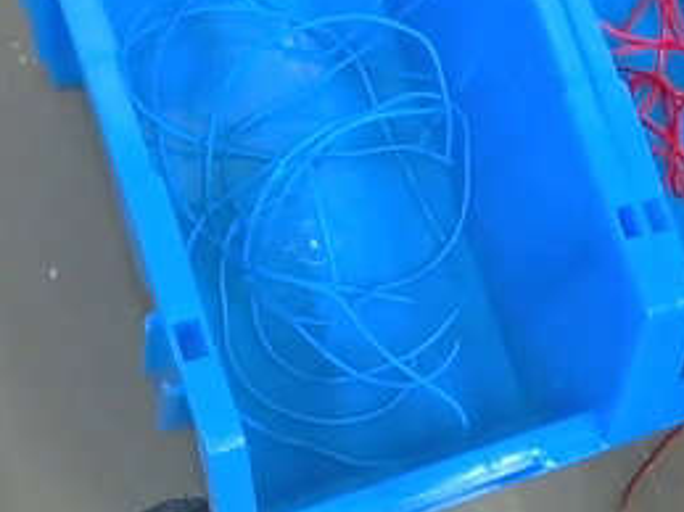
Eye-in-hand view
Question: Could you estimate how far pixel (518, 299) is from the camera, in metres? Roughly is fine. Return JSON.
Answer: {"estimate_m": 0.40}

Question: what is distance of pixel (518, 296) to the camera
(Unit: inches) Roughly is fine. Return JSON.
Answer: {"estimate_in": 16}

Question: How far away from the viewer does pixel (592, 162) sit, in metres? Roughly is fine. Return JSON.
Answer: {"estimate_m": 0.33}

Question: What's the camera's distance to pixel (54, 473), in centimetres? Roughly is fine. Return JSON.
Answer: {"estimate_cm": 37}

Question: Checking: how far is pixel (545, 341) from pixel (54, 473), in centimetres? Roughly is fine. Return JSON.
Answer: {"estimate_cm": 18}

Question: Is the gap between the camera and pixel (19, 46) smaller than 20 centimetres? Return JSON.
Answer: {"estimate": false}

